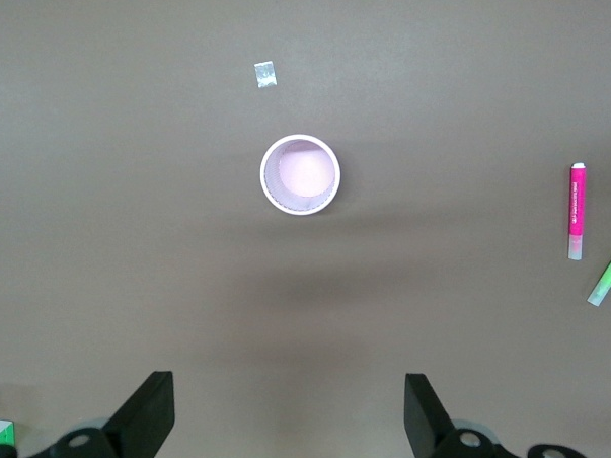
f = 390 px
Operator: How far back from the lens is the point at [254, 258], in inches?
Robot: I'd say 22.4 in.
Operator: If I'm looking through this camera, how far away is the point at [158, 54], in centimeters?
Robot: 51.4 cm from the camera.
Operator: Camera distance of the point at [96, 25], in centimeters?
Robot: It's roughly 51.1 cm from the lens.
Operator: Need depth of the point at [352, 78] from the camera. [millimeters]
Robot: Somewhere near 503 mm.
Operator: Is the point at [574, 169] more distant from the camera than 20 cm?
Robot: yes
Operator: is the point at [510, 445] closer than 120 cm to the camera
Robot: yes
